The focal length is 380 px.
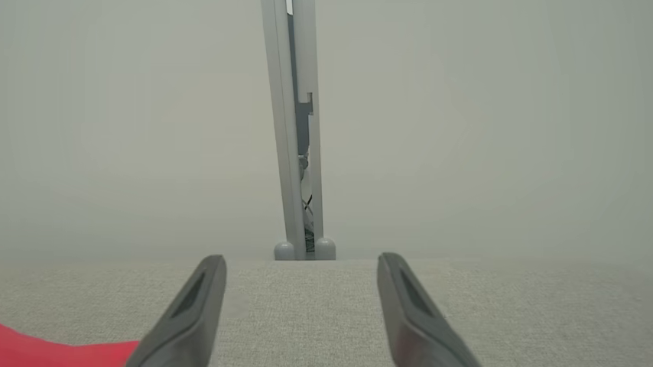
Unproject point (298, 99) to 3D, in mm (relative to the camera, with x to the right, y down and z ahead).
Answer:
(-48, -137, 636)

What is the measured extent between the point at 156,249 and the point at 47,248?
0.753ft

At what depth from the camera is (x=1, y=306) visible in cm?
32.5

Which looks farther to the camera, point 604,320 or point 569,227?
point 569,227

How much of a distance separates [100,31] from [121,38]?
34mm

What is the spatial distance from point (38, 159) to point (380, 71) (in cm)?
61.8

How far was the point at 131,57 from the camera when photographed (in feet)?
1.979

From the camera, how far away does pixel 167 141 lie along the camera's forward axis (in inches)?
25.27

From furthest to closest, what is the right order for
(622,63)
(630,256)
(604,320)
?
1. (630,256)
2. (622,63)
3. (604,320)

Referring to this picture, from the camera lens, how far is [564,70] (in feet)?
1.959

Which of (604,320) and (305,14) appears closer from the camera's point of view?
(604,320)

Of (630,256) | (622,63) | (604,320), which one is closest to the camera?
(604,320)

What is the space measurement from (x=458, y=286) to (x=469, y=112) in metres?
0.357

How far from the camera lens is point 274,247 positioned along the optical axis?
2.306ft

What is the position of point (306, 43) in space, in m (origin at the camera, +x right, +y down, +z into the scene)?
(-0.034, -0.216, 0.609)

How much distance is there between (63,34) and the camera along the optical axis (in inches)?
23.28

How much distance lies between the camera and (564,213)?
664 millimetres

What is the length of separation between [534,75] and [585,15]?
95 mm

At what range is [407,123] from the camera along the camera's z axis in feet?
2.083

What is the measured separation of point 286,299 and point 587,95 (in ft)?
1.829

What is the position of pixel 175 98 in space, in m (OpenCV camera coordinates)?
(-0.250, -0.141, 0.621)

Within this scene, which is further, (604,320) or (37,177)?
(37,177)

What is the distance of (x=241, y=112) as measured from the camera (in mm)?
629
